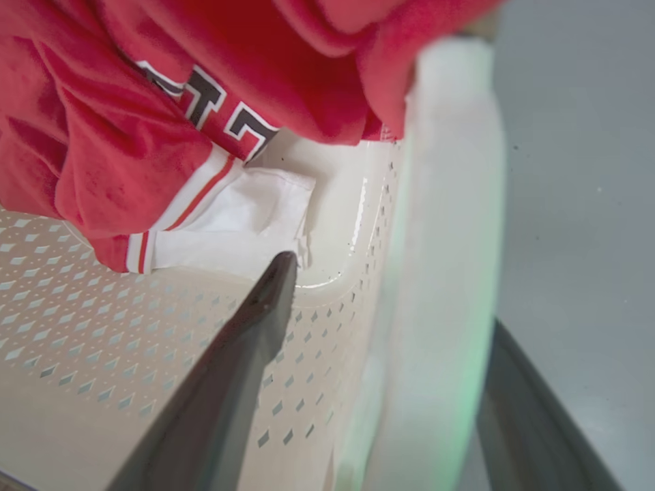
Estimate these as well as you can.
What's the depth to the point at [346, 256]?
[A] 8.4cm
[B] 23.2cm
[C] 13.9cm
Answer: B
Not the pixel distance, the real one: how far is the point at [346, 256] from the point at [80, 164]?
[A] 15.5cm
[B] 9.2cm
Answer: A
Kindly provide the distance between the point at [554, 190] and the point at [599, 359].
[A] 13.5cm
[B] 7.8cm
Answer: A
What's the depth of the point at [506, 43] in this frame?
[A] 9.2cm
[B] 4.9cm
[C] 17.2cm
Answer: C
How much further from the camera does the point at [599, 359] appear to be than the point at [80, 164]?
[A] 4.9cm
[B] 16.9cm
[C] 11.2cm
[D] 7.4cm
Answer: A
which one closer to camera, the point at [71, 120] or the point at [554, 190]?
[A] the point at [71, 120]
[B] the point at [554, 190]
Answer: A
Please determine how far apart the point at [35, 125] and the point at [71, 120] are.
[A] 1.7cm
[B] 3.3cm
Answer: B
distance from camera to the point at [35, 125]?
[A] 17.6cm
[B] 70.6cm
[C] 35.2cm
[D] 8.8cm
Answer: A
